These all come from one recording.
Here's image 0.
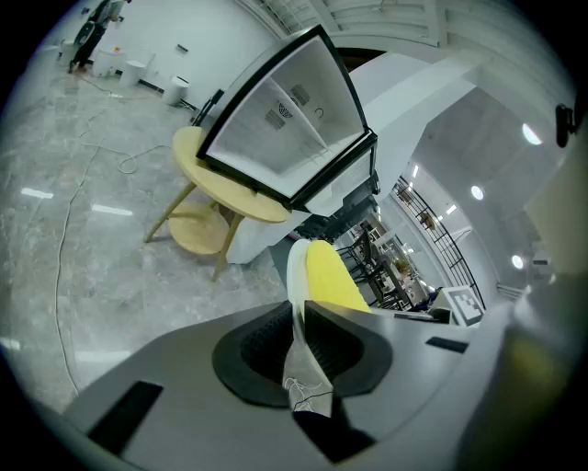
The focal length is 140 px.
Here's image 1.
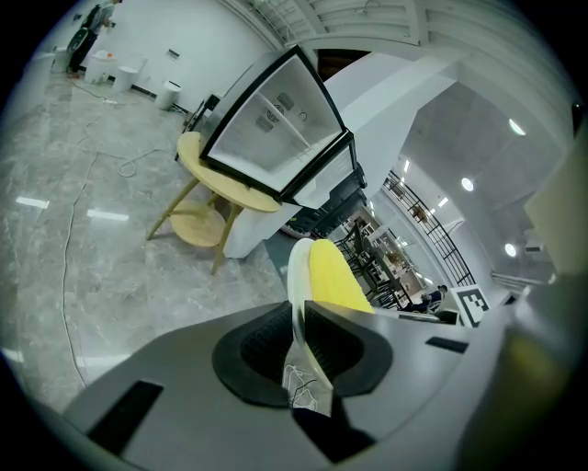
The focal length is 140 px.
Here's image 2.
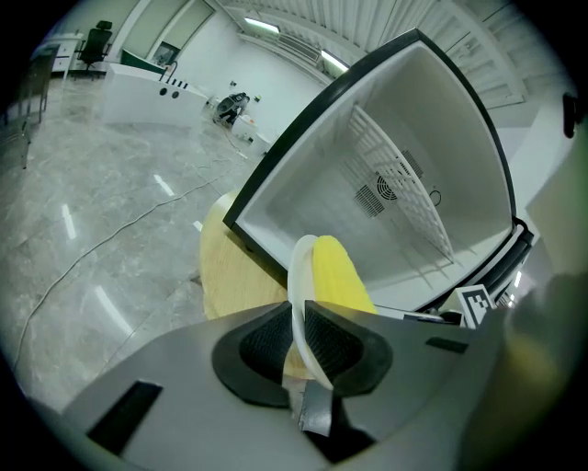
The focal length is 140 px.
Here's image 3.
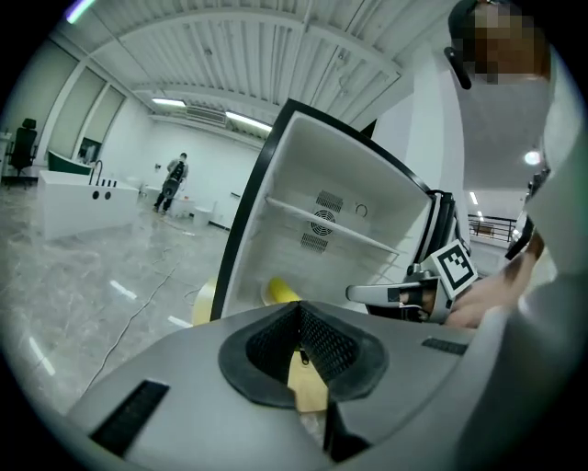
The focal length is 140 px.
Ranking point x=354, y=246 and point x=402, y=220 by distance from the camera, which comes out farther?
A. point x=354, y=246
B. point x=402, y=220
A
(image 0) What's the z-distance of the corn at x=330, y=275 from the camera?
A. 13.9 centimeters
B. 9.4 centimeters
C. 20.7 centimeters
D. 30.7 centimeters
A
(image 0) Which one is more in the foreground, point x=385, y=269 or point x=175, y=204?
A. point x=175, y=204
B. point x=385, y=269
A
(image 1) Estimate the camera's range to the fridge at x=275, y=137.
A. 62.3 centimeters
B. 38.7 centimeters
A
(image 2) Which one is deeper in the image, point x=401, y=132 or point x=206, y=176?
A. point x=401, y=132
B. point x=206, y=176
B
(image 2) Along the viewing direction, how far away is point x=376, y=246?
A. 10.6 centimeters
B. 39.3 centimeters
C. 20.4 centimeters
B
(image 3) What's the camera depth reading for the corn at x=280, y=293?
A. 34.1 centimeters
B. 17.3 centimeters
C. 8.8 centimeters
A
